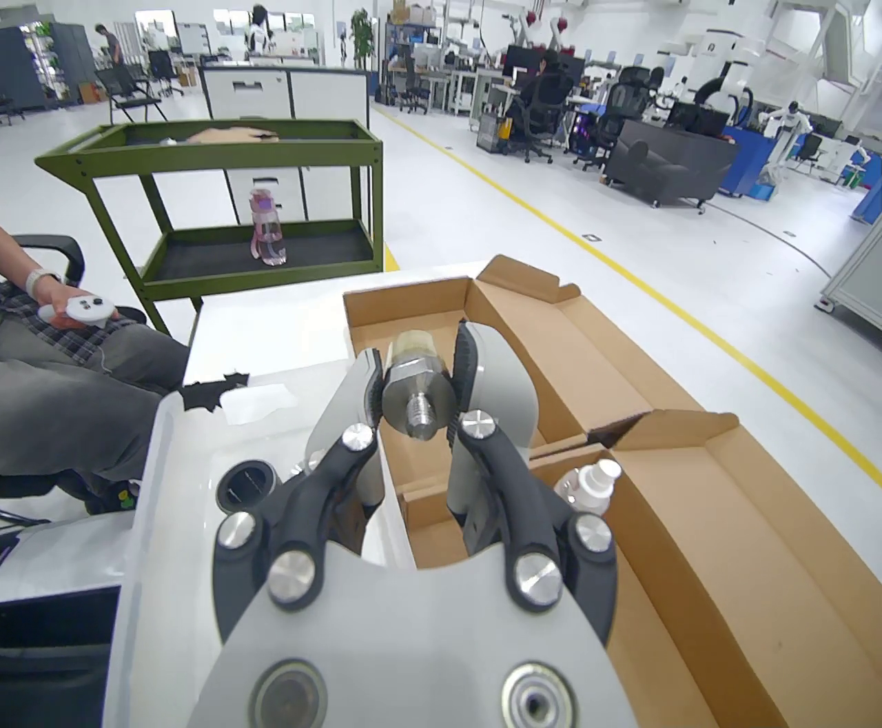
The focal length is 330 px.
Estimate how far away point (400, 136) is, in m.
4.317
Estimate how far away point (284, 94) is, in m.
1.543
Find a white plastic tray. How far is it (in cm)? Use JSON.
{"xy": [147, 481], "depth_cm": 26.1}
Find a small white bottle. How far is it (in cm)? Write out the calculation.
Pixel: (588, 484)
Edges: (565, 474), (612, 492)
Apparent size = √((612 - 565)² + (492 - 474)²) = 50 px
True size ≈ 3.8 cm
Depth = focal length × true size / apparent size = 330 × 3.8 / 50 = 25.1 cm
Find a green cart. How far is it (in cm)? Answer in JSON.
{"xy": [208, 148], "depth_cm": 69.1}
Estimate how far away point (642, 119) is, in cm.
318.1
